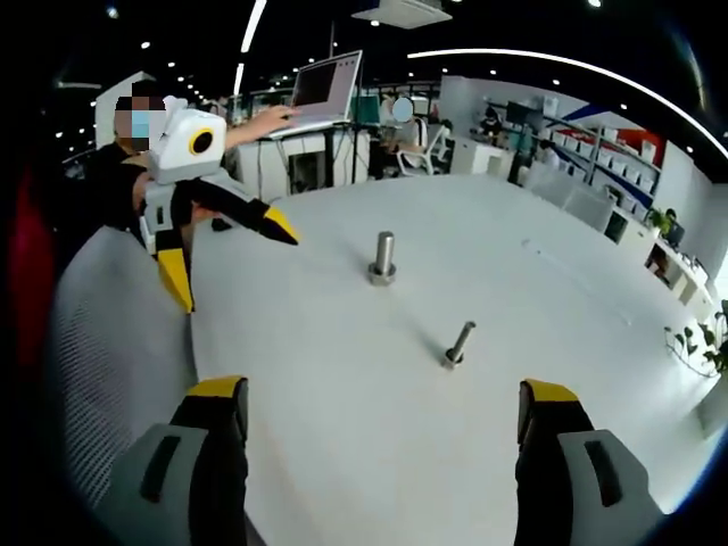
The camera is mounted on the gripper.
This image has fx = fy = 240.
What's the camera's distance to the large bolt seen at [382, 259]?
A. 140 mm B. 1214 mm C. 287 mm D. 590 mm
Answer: C
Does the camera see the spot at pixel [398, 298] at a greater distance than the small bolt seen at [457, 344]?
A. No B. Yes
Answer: B
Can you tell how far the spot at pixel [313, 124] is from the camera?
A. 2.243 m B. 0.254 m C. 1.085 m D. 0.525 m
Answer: D
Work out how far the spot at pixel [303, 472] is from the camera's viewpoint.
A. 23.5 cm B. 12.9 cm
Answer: B
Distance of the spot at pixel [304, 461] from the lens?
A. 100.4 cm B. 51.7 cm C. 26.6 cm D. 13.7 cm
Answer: D
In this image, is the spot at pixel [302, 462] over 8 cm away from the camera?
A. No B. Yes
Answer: B
